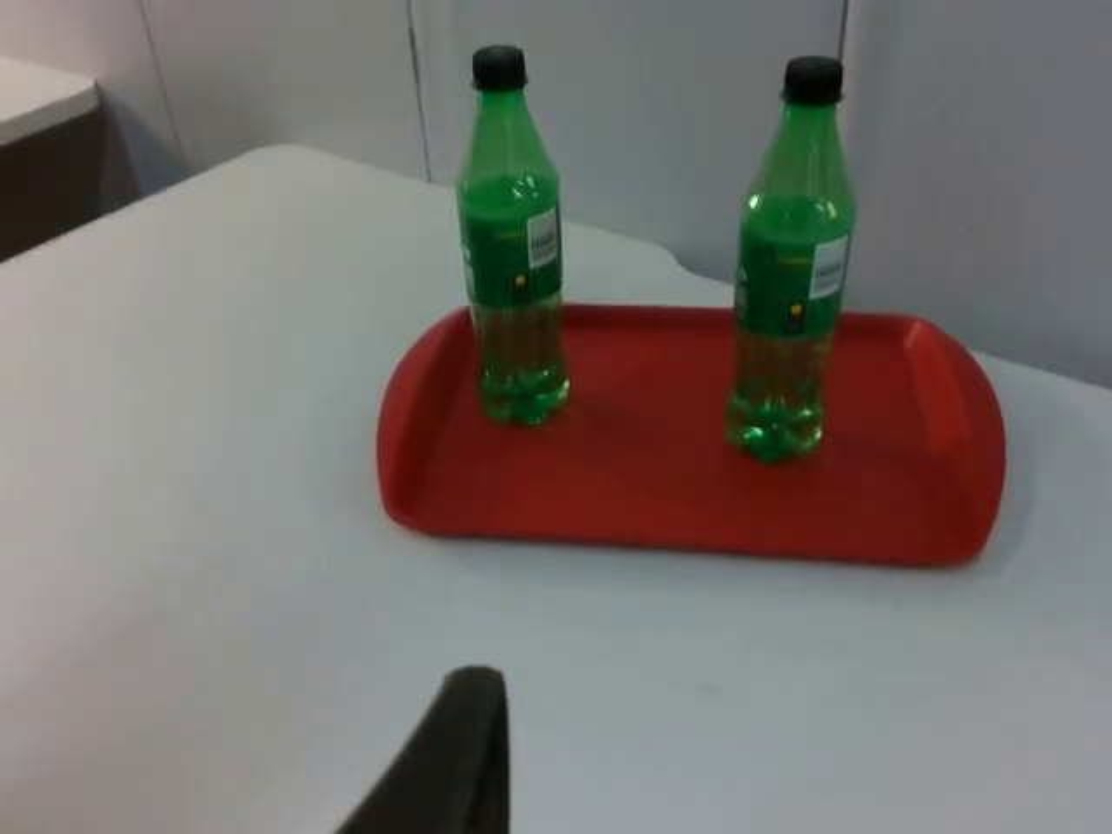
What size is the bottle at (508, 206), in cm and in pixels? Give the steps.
True size ≈ 23.9 cm
Opposite edges: (499, 47), (522, 423)
Size in pixels = sqrt((522 - 499)^2 + (423 - 47)^2) = 377 px
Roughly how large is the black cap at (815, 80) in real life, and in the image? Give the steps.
True size ≈ 2.9 cm
Opposite edges: (785, 78), (842, 83)
Size in pixels = sqrt((842 - 785)^2 + (83 - 78)^2) = 57 px
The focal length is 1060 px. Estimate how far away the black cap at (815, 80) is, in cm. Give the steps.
Depth = focal length * true size / size in pixels = 1060 * 2.9 / 57 = 53.9 cm
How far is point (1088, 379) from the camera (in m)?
0.76
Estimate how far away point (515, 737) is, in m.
0.52
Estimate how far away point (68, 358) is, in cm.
80.8
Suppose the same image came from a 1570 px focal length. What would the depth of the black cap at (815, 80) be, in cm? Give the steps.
Depth = focal length * true size / size in pixels = 1570 * 2.9 / 57 = 79.9 cm
